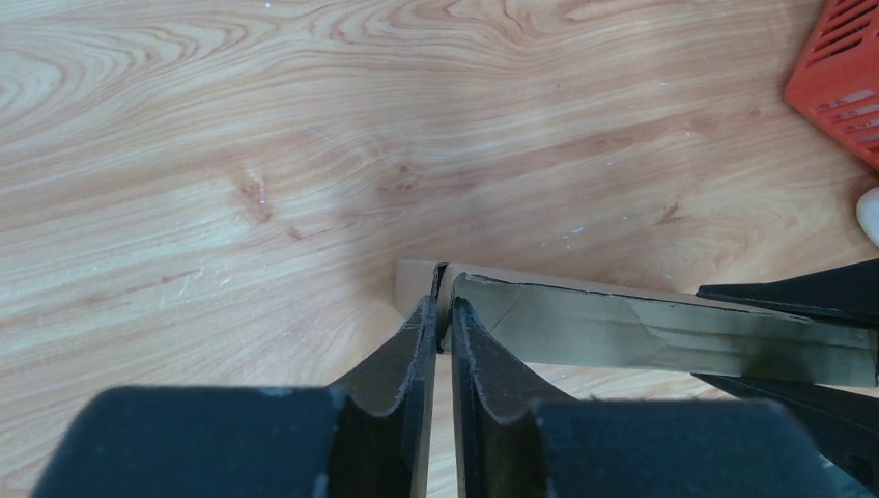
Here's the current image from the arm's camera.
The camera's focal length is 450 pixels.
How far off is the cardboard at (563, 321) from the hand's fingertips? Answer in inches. 1.8 in
